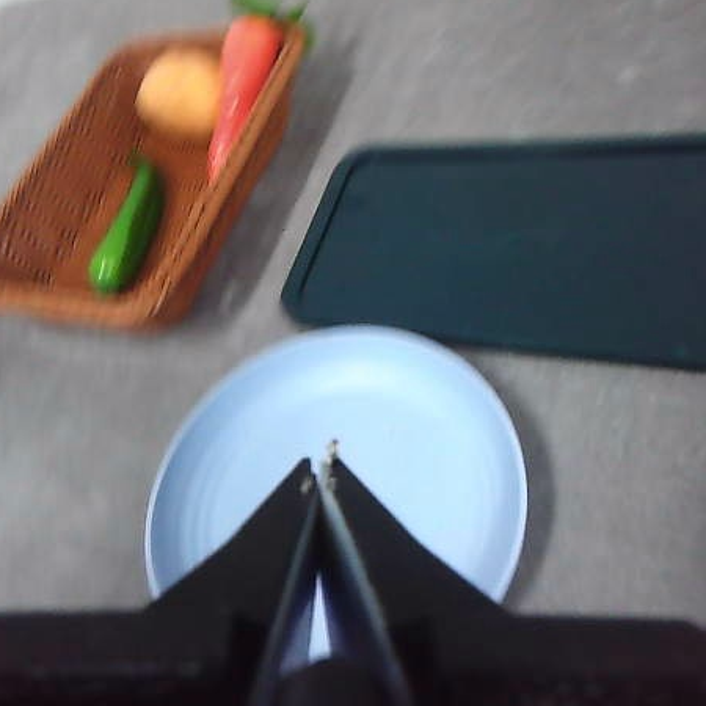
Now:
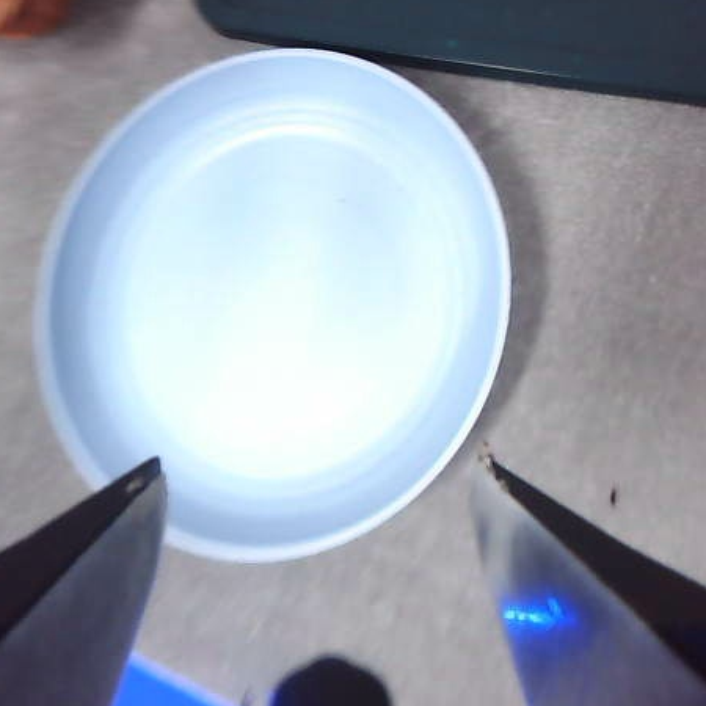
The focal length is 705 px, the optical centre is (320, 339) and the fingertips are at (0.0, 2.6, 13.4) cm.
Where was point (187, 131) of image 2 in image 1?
[275, 383]
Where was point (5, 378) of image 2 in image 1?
[98, 576]
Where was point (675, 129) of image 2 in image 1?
[634, 381]
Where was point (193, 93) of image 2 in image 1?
[283, 356]
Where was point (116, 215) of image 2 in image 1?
[214, 445]
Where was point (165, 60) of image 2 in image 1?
[258, 341]
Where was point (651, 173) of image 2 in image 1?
[622, 410]
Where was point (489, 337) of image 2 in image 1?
[514, 517]
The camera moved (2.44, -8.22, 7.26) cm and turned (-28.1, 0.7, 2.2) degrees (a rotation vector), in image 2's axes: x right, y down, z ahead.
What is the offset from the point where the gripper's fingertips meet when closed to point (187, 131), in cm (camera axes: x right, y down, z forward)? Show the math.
Match in image 1: (275, 383)
Lens distortion: small
With the camera's turn undone = (275, 383) rotated by (28.1, -0.7, -2.2) degrees = (256, 19)
Parallax in y = 19 - 131 = -112 px
Pixels from centre = 19 - 339 = -320 px
Depth = (focal length × move down - pixels from centre × move ahead) / parallax = (705 × (-8.22) - (-320) × 7.26) / (-112) = (-5795.1 - (-2323.2)) / (-112) = -3471.9 / (-112) = 31.0 cm
Right of the camera = (x - centre x) × depth / focal length = (187 - 320) × 31.0 / 705 = -5.8 cm
Down from the camera = (y - centre y) × depth / focal length = (131 - 339) × 31.0 / 705 = -9.1 cm
From the fingertips = (right, down, depth) - fingertips = (-5.8, -9.1, 31.0) - (0.0, 2.6, 13.4) = (-5.8, -11.7, 17.6) cm
Would the fingertips close on that exact spot? no
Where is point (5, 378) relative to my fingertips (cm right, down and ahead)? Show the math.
Match in image 1: (98, 576)
Lens distortion: small
With the camera's turn undone = (98, 576) rotated by (28.1, -0.7, -2.2) degrees = (100, 229)
Parallax in y = 229 - 378 = -149 px
Pixels from centre = 229 - 339 = -110 px
Depth = (focal length × move down - pixels from centre × move ahead) / parallax = (705 × (-8.22) - (-110) × 7.26) / (-149) = (-5795.1 - (-798.6)) / (-149) = -4996.5 / (-149) = 33.5 cm
Right of the camera = (x - centre x) × depth / focal length = (5 - 320) × 33.5 / 705 = -15.0 cm
Down from the camera = (y - centre y) × depth / focal length = (378 - 339) × 33.5 / 705 = 1.9 cm
From the fingertips = (right, down, depth) - fingertips = (-15.0, 1.9, 33.5) - (0.0, 2.6, 13.4) = (-15.0, -0.7, 20.1) cm
Would the fingertips close on that exact spot? no
